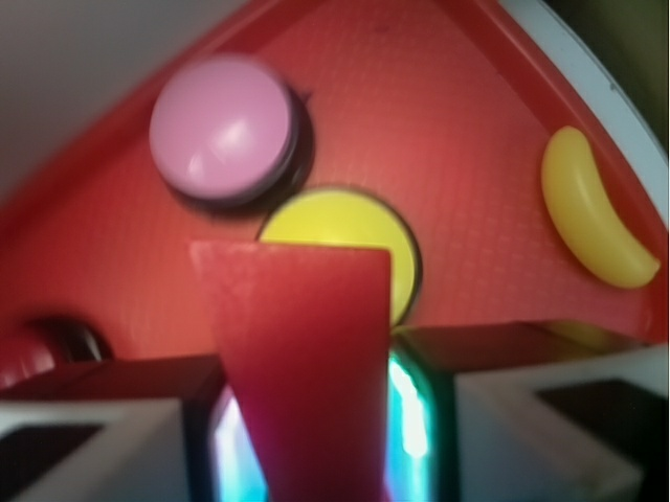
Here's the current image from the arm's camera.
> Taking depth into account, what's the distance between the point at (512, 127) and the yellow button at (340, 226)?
11.2 centimetres
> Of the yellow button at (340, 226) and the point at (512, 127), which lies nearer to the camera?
the yellow button at (340, 226)
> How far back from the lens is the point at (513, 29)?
16.8 centimetres
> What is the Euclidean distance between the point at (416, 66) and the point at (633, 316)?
17.9 centimetres
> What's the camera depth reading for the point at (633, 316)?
17.0 centimetres
